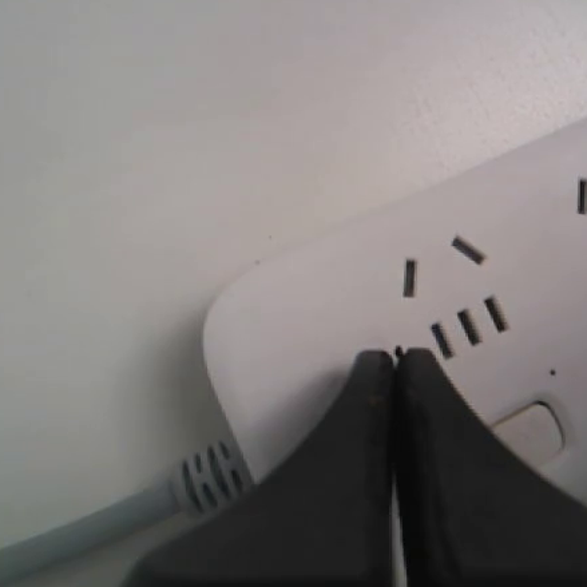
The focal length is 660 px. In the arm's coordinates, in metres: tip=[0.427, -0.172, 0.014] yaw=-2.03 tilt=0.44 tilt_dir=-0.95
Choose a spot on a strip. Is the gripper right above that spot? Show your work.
Strip: at (324, 296)
Spot straight below the gripper: (359, 388)
Offset right in the image ≈ -0.012 m
Offset up in the image ≈ 0.023 m
Image right, in the arm's axes = (cos(yaw), sin(yaw)) = (cos(-2.03), sin(-2.03)) = (-0.443, -0.896)
Image up, in the arm's axes = (-sin(yaw), cos(yaw)) = (0.896, -0.443)
Move = offset right * image right + offset up * image up = -0.012 * (-0.443, -0.896) + 0.023 * (0.896, -0.443) = (0.026, 0.001) m
New position = tip + move = (0.427, -0.172) + (0.026, 0.001) = (0.453, -0.171) m
Distance to move = sqrt(0.026^2 + 0.001^2) = 0.026 m
Lined up (within 0.02 m)? 0.026 >= 0.02, so no
